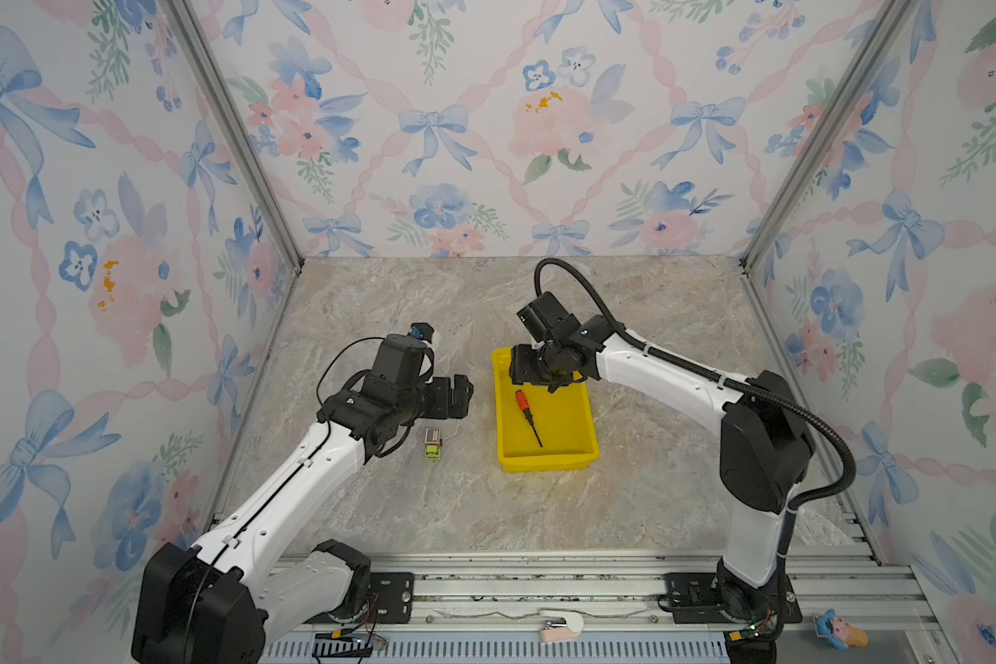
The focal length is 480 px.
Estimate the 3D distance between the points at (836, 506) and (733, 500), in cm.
49.0
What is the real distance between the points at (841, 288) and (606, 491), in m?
0.62
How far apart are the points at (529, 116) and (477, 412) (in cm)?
60.9
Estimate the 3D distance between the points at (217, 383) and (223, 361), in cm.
4.4
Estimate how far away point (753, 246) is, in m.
1.20
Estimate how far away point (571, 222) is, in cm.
117.8
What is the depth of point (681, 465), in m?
0.90
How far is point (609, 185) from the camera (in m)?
1.09
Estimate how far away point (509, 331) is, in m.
1.09
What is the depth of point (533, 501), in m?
0.85
